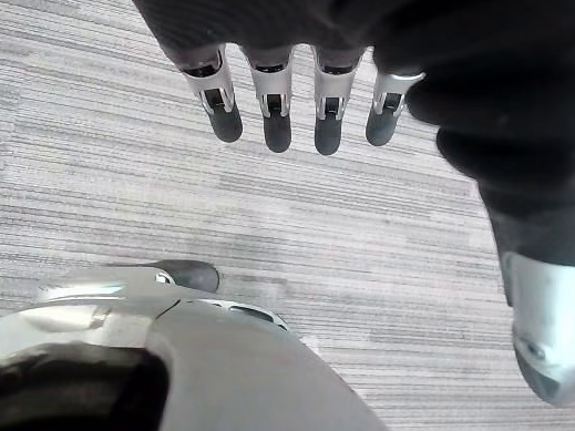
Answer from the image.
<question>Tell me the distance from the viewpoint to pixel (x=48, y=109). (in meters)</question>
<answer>about 0.530 m</answer>
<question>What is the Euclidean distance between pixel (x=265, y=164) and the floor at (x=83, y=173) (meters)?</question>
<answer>about 0.273 m</answer>
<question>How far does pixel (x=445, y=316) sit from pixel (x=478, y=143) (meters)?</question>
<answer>about 0.711 m</answer>
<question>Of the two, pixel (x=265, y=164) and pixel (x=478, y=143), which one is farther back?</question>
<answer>pixel (x=265, y=164)</answer>
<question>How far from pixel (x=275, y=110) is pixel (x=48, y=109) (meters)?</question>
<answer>about 0.519 m</answer>
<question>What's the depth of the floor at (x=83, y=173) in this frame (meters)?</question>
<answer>about 0.531 m</answer>
